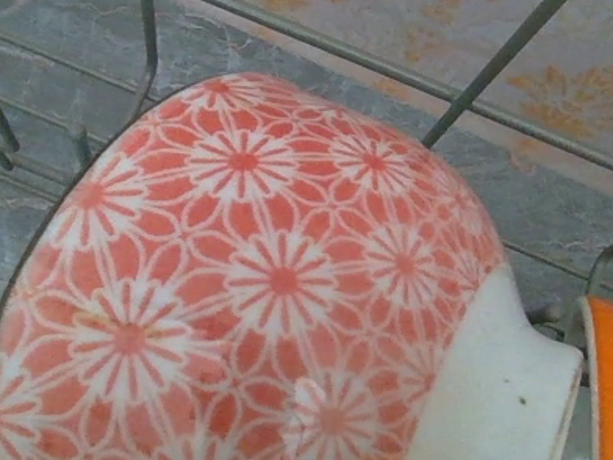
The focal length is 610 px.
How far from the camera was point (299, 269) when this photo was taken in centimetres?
7.0

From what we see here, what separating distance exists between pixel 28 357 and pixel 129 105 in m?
0.238

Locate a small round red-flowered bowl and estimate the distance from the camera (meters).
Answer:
(232, 373), 0.064 meters

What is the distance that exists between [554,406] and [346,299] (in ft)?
0.099

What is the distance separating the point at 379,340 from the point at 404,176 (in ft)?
0.082

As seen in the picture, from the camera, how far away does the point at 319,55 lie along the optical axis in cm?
31.0

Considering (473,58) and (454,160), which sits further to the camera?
(454,160)

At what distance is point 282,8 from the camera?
0.299m

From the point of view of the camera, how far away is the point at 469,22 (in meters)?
0.266

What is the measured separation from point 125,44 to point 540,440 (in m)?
0.274

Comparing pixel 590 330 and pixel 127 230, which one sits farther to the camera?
pixel 590 330

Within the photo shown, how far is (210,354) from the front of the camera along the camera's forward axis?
6.4cm

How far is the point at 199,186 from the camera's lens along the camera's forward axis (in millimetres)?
74

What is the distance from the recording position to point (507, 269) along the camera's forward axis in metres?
0.087

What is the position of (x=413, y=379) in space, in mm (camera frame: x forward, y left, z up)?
(70, -12, -17)

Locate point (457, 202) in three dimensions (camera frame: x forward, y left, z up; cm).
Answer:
(8.6, -2.0, 0.4)

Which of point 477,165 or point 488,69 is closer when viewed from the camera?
point 488,69

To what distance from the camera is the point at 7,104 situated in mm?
271
